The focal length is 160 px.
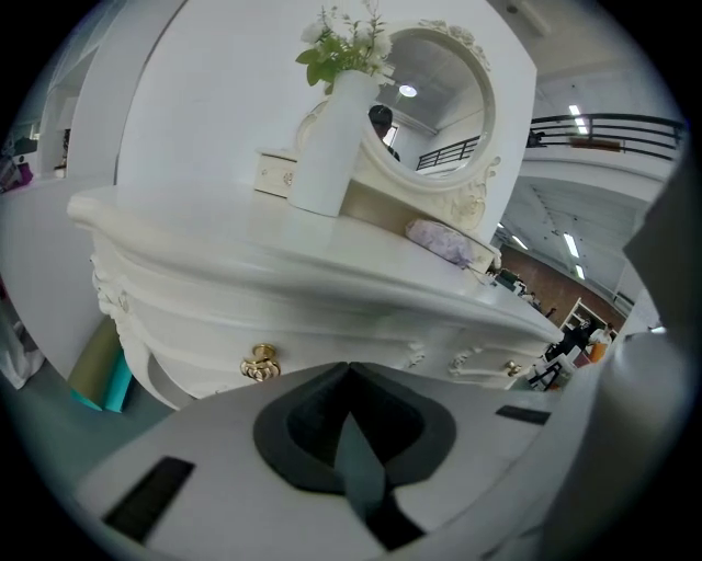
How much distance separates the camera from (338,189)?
24.8cm

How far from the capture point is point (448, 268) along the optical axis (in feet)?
0.761

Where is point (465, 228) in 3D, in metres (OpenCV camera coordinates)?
(0.414, -0.170, 0.506)

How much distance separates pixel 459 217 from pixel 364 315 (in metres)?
0.568

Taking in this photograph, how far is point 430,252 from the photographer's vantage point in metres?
0.345

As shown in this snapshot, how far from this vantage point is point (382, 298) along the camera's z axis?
10.2cm

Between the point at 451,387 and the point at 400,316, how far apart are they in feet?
0.197

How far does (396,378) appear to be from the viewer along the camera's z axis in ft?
0.266

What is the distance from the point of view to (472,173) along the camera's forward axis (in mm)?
417

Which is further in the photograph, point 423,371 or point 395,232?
point 395,232

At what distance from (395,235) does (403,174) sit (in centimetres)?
18.5

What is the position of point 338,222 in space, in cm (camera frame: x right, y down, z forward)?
(-1.6, -7.9, 23.8)

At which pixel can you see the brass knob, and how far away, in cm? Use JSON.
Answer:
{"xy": [260, 363], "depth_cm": 9.8}

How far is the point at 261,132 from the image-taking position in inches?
13.07

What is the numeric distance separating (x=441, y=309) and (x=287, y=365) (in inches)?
5.14

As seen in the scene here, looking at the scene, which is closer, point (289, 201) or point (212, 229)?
point (212, 229)

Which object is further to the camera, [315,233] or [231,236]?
[315,233]

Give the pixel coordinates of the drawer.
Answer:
[208, 328]

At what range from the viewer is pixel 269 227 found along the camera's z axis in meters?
0.114
